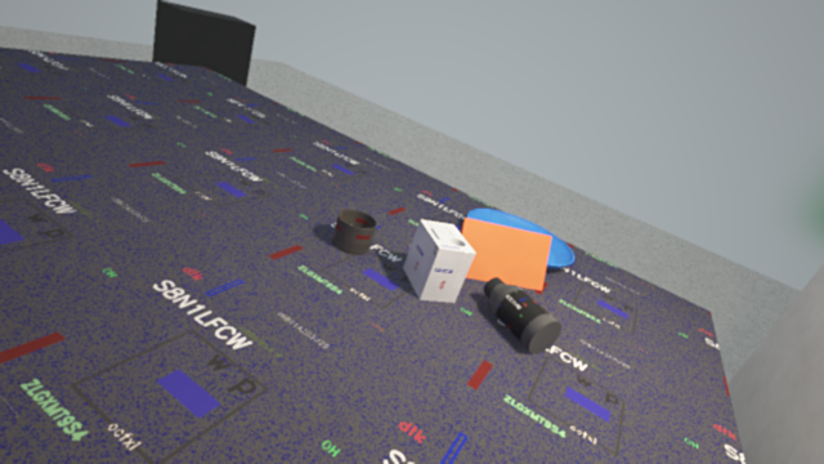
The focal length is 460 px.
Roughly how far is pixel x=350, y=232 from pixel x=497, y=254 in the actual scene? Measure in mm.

about 231 millimetres

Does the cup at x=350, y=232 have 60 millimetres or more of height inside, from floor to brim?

no

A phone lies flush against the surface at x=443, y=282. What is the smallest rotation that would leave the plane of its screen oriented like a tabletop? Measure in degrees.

about 90°

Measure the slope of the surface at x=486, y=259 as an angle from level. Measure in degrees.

about 64°

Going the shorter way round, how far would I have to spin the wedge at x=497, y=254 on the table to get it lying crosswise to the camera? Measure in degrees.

about 12°

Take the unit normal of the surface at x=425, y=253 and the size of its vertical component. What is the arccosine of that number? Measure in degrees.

about 90°

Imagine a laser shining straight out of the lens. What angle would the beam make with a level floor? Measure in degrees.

about 23°

